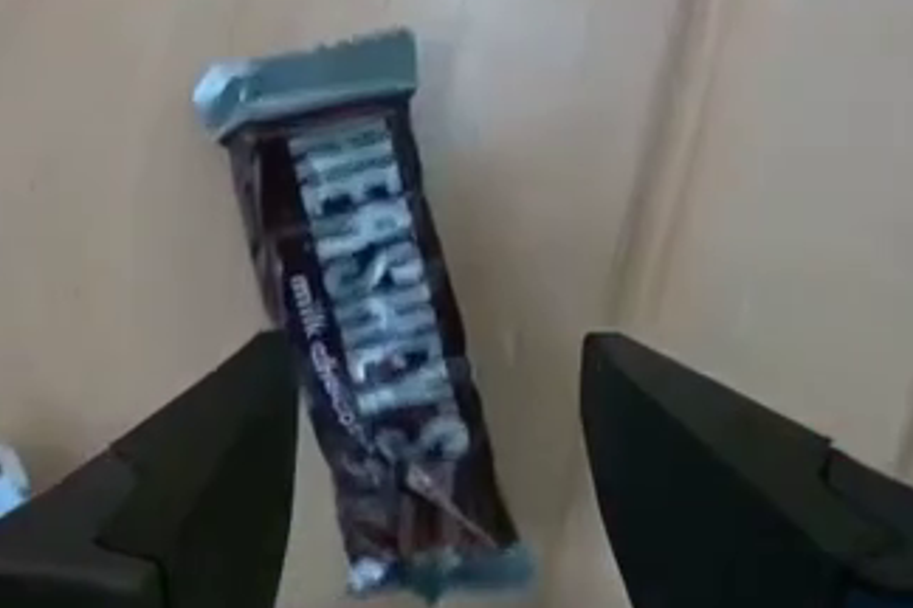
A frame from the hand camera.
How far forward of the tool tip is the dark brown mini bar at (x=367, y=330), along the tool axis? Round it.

That'd be 2 cm.

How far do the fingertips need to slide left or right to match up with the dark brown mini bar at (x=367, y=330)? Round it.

About 1 cm left.

